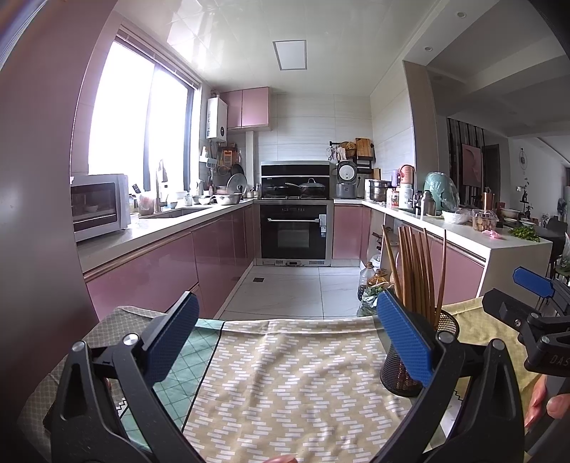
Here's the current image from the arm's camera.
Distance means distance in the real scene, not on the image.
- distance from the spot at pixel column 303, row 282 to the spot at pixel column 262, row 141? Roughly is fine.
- Around 1.9 m, point to point.
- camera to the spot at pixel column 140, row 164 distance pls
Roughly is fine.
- Around 1.4 m.
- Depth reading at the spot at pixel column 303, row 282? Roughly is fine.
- It's about 2.2 m away.
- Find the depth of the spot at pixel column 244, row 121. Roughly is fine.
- Approximately 2.5 m.
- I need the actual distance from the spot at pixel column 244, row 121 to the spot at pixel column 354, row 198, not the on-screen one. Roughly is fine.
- About 1.7 m apart.
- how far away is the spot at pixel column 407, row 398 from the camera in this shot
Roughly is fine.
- Its depth is about 0.2 m.
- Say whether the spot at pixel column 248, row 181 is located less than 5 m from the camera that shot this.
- Yes.
